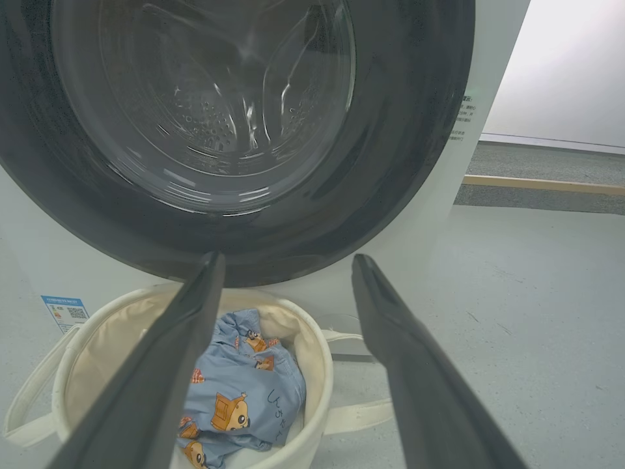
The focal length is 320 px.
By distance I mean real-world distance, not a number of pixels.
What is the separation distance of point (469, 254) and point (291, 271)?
2.395 ft

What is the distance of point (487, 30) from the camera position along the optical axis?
28.7 centimetres

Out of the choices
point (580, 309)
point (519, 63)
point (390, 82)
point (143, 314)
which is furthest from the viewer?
point (519, 63)

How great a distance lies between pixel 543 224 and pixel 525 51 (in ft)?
1.993

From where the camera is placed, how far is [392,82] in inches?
11.53

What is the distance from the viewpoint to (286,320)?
17.80 inches

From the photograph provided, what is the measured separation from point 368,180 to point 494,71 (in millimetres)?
156

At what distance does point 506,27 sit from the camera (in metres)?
0.285

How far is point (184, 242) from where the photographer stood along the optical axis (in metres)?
0.394

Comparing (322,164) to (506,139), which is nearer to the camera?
(322,164)

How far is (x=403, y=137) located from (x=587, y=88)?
1.370 m

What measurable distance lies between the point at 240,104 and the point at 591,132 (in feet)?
5.105

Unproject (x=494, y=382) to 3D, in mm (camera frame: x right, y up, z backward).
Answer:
(342, -278, -621)

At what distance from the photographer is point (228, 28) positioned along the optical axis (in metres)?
0.312

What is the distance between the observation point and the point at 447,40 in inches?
10.40

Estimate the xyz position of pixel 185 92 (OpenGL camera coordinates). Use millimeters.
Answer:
(-146, 164, -358)

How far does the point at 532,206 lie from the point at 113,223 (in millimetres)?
1357

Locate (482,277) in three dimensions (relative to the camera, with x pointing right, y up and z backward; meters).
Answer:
(0.447, -0.115, -0.874)

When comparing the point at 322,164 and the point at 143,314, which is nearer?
the point at 322,164

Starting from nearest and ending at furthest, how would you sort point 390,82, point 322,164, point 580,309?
point 390,82 → point 322,164 → point 580,309

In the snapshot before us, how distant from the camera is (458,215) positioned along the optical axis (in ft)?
3.666

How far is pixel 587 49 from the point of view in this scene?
3.647ft

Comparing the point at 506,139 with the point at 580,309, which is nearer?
the point at 580,309
